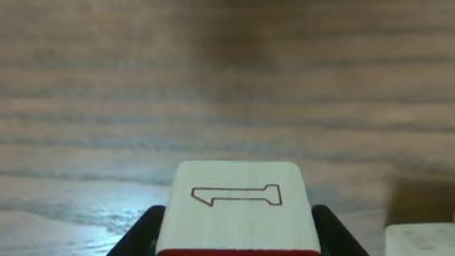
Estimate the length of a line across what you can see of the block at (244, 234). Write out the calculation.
Actual size ≈ 2.9 cm
Edge pixels: (161, 234), (316, 234)
Size in pixels = 316 - 161 = 155 px
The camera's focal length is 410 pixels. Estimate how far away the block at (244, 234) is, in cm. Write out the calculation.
Distance = focal length * actual size / size in pixels = 410 * 2.9 / 155 = 7.7 cm
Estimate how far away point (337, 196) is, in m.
0.170
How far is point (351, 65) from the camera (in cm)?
16.7
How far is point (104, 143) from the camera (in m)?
0.168
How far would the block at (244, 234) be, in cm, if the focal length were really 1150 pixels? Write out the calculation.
Distance = focal length * actual size / size in pixels = 1150 * 2.9 / 155 = 21.5 cm
